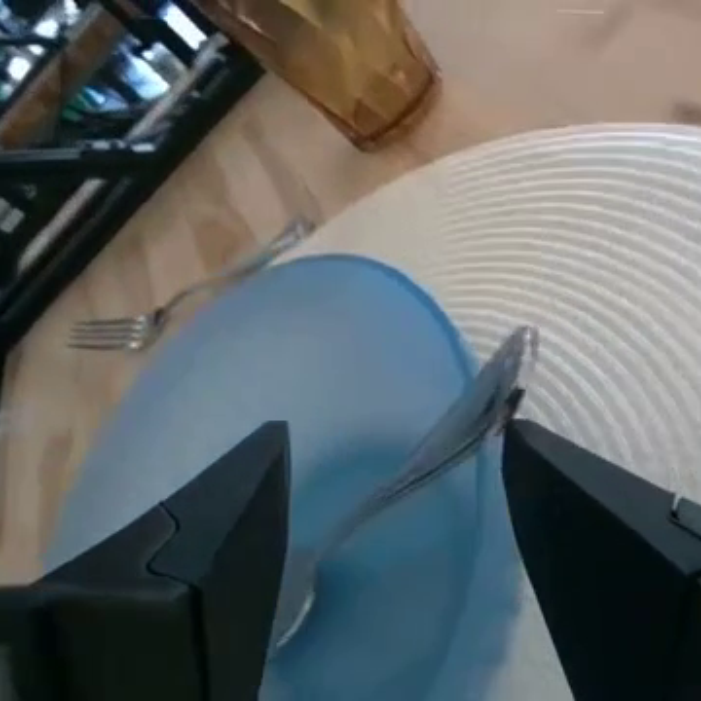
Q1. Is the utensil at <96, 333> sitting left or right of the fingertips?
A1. Left.

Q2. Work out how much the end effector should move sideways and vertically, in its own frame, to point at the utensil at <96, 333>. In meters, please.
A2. 0.200 meters to the left, 0.100 meters down.

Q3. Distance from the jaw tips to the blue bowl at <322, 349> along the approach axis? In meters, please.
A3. 0.115 meters.

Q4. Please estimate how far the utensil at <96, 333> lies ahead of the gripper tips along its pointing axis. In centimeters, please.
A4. 34.6 centimeters.

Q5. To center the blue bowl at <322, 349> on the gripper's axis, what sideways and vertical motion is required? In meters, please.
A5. 0.021 meters to the left, 0.025 meters down.

